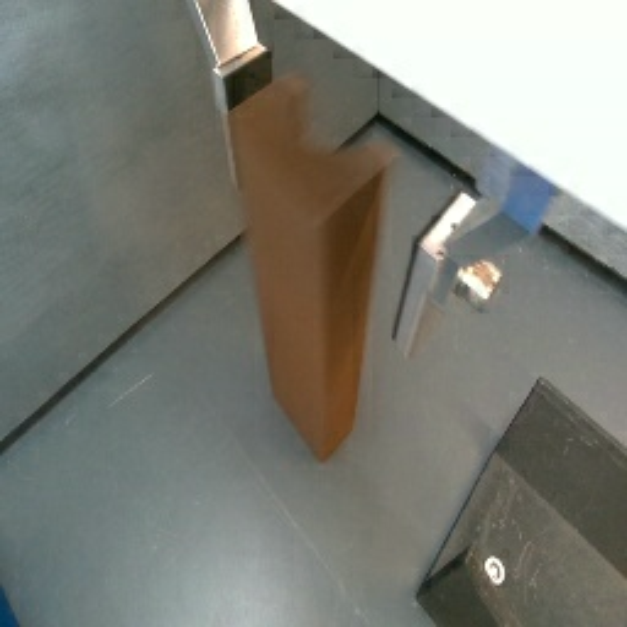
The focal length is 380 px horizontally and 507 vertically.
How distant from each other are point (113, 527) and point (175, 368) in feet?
0.255

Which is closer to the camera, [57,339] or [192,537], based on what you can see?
[192,537]

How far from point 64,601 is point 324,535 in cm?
13.6

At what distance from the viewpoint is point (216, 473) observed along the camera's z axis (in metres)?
0.222

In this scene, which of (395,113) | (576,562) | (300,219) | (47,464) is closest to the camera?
(300,219)

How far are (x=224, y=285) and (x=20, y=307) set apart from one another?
4.89 inches

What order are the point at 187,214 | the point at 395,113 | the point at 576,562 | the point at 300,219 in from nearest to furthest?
the point at 300,219, the point at 576,562, the point at 187,214, the point at 395,113

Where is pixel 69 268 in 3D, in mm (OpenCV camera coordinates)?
(-148, -21, 237)

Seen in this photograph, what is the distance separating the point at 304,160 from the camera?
0.117 m

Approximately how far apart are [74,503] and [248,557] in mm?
103

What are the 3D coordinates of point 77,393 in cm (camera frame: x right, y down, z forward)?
(-14.8, 3.9, 24.5)

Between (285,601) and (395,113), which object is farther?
(395,113)

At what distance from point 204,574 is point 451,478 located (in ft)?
0.466

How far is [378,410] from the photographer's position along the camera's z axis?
0.238 metres

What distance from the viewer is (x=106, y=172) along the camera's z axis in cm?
24.5

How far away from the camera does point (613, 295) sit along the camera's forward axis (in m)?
0.275

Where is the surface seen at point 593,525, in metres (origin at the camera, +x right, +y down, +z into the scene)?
(0.148, 0.082, 0.195)

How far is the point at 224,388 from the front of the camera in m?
0.246

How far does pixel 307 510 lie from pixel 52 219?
0.659 ft

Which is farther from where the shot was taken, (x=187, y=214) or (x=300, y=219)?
(x=187, y=214)

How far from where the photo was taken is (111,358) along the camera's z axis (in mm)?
257

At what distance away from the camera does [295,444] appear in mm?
229

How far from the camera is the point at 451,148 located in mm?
327
